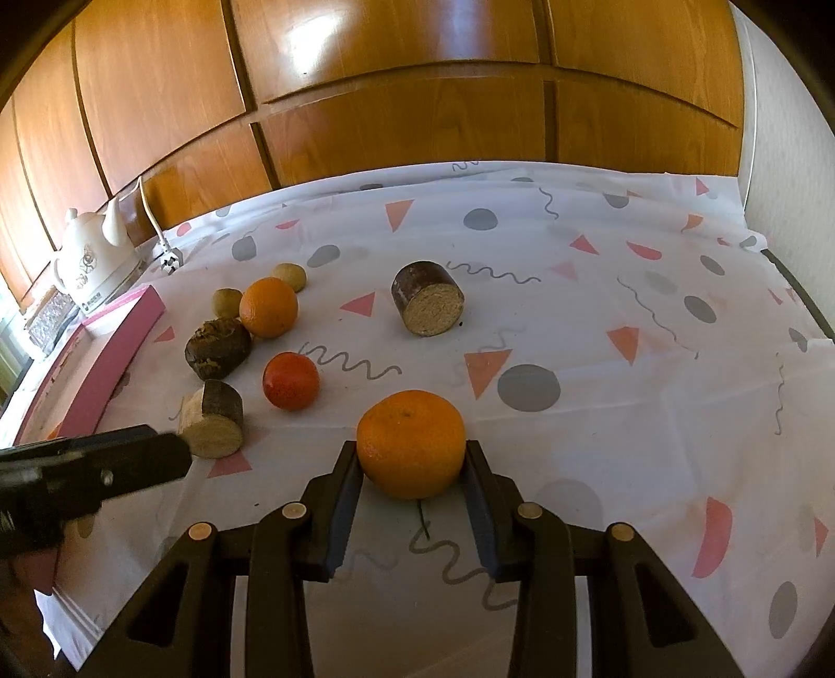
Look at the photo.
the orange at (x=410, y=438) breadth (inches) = 1.5
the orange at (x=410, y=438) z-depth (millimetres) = 101
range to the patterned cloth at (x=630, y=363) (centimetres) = 14.0
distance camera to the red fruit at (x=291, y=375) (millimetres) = 142
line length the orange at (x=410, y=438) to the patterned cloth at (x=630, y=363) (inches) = 4.9
